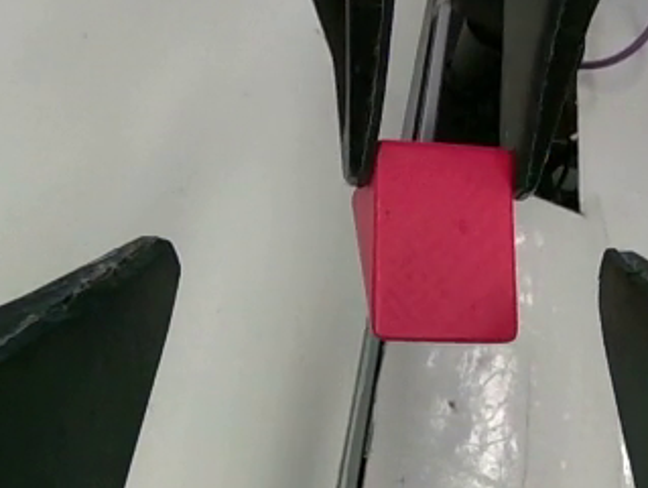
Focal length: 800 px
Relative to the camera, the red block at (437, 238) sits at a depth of 0.159 m.
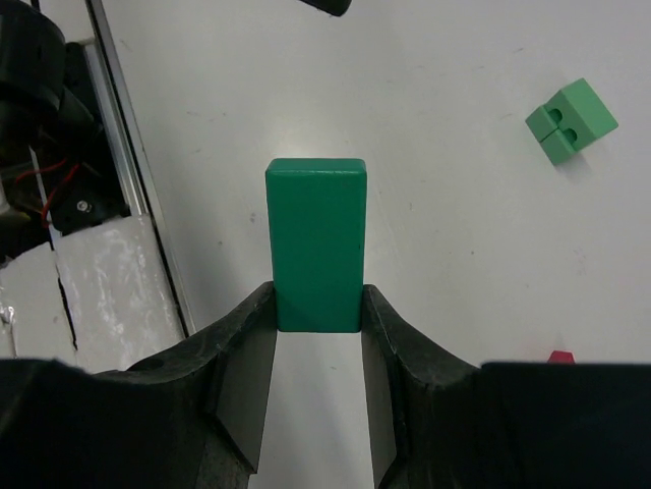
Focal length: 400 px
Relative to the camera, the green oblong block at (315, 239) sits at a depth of 0.127 m.
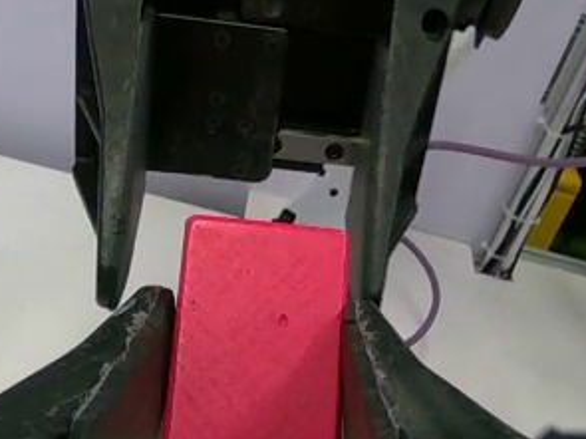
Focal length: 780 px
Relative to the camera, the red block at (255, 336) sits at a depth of 0.133 m.
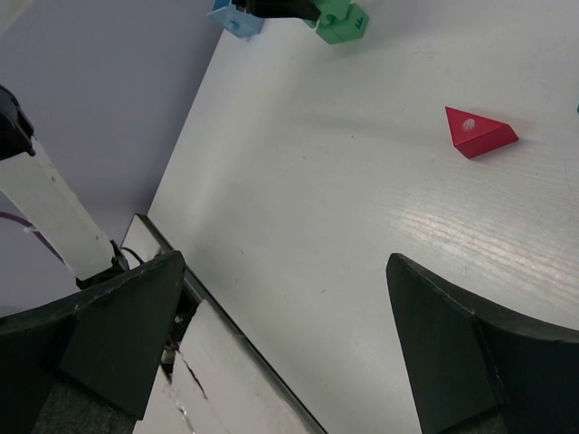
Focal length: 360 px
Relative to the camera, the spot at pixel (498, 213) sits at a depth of 0.278 m.
